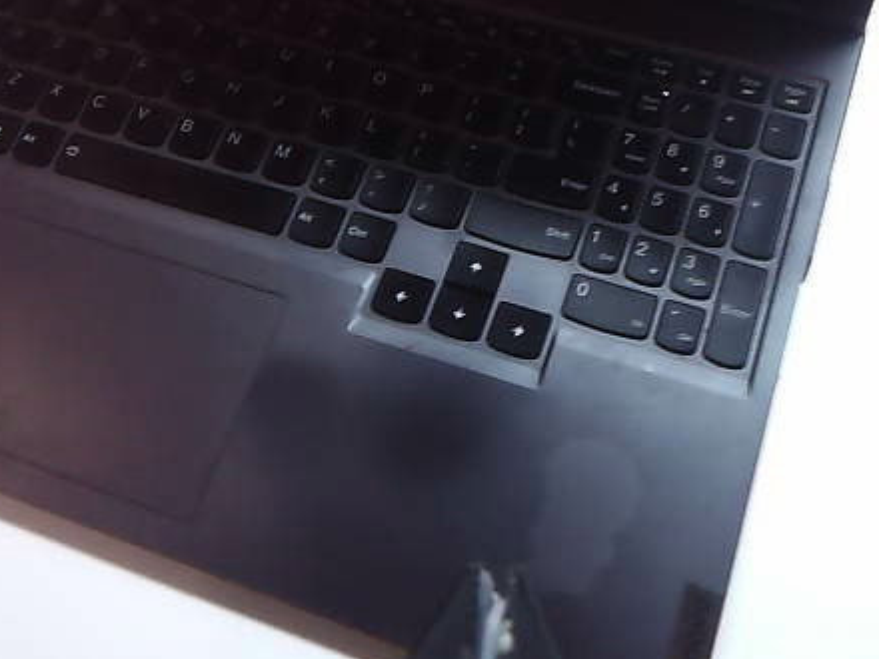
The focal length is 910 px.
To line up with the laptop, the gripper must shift left.
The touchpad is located 0.256 m from the end effector's fingertips.
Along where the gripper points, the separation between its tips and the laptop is 0.244 m.
